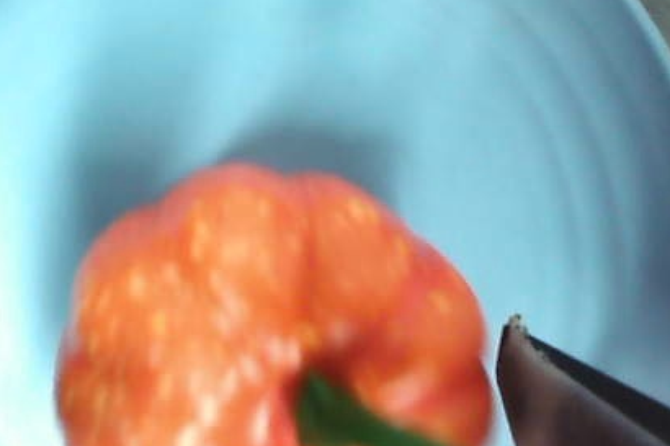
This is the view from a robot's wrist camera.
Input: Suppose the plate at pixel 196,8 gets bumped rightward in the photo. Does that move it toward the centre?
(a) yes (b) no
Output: (a) yes
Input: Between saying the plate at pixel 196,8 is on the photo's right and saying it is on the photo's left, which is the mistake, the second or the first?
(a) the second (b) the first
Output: (b) the first
